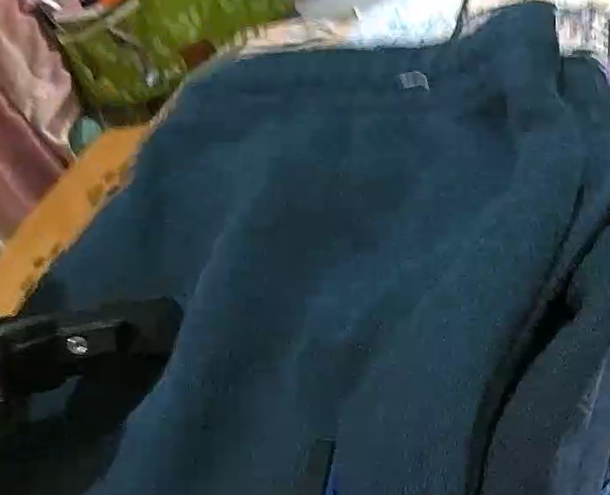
Work out how far the green bag at pixel (x=164, y=15) is from the camera's viewpoint. [inches]
Approximately 47.0 inches.
which is nearer, pixel (x=45, y=405) or pixel (x=197, y=139)
It looks like pixel (x=45, y=405) is nearer.
For this image, determine the depth of pixel (x=92, y=98). [inches]
Its depth is about 64.6 inches.
